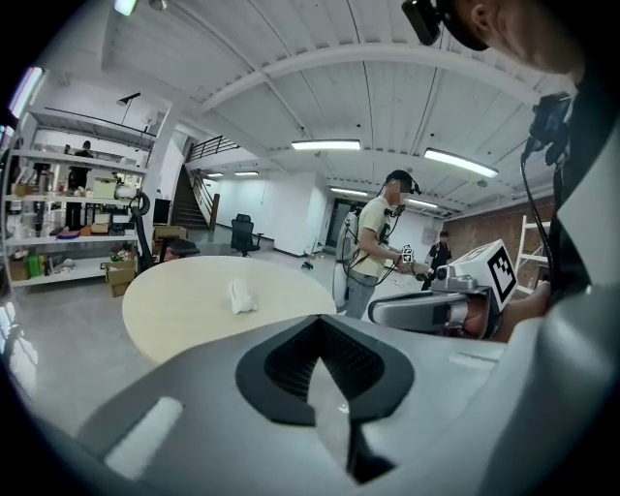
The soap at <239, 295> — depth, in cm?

51.1 centimeters

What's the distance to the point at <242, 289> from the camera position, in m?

0.542 meters

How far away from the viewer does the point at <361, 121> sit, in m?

1.829 meters

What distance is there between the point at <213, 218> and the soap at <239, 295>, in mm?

5221 millimeters

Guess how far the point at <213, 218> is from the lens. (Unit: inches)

176.3 inches

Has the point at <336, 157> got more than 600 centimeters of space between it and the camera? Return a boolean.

false

